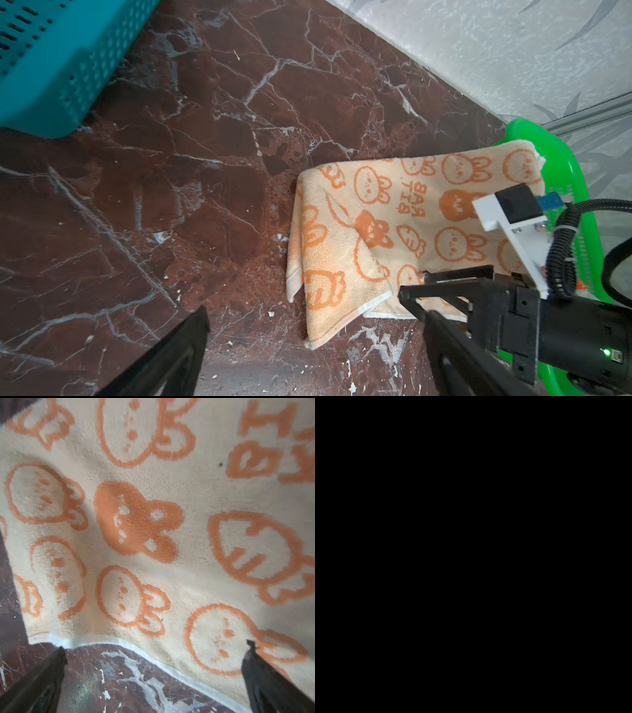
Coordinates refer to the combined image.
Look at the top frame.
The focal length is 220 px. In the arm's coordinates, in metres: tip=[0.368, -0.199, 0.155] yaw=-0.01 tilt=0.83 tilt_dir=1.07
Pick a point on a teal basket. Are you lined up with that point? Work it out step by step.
Teal basket: pixel (51, 68)
Spot straight below the gripper: (245, 286)
Gap right in the picture ≈ -0.115 m
Gap up in the picture ≈ 0.107 m
Picture right, in the arm's axes = (cos(yaw), sin(yaw)) = (cos(-0.01), sin(-0.01)) = (1.000, -0.010)
Picture up, in the arm's axes = (-sin(yaw), cos(yaw)) = (0.010, 1.000)
Move = gap right · picture right + gap up · picture up = -0.115 · (1.000, -0.010) + 0.107 · (0.010, 1.000) = (-0.114, 0.108) m
New position = tip + move = (0.368, -0.199) + (-0.114, 0.108) = (0.254, -0.091) m
Length of the move = √((-0.114)² + 0.108²) = 0.157 m
Lined up (within 0.02 m)? 0.157 ≥ 0.02, so no
